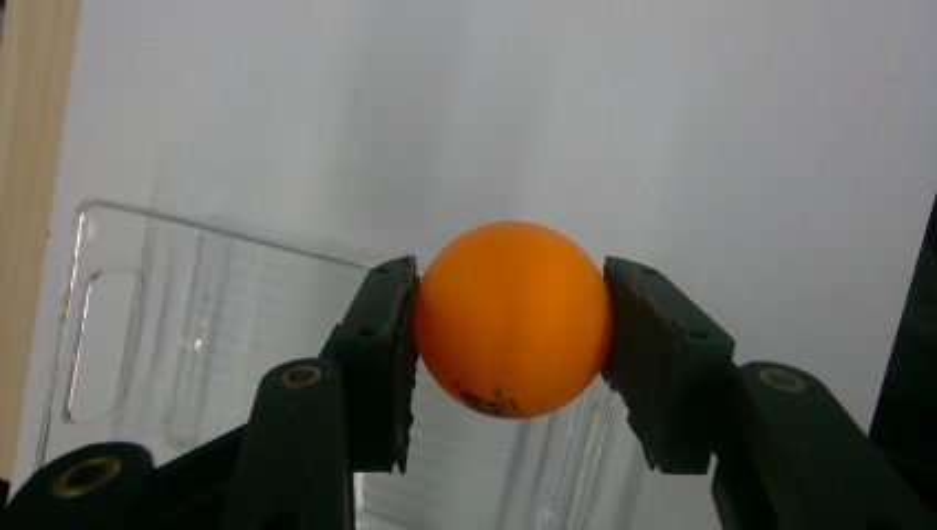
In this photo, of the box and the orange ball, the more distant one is the box.
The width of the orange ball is 0.03 m.
